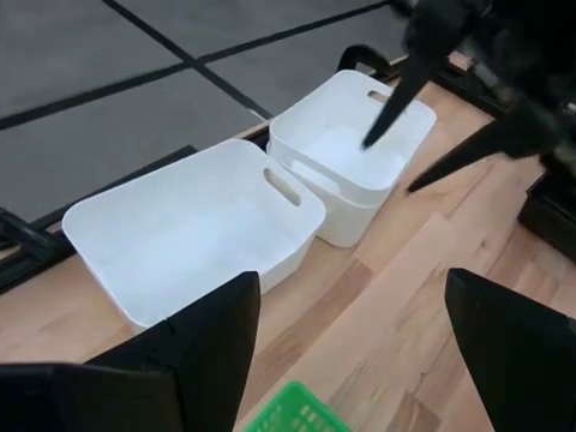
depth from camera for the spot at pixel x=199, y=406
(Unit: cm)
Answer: 6.9cm
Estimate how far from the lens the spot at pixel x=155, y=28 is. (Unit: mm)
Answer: 2442mm
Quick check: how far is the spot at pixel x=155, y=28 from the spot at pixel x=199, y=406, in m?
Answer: 2.767m
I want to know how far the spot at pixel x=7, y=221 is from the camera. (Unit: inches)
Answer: 14.2in
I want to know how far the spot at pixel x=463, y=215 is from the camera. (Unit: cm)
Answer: 51.7cm
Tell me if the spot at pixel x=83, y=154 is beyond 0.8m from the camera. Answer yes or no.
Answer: Yes
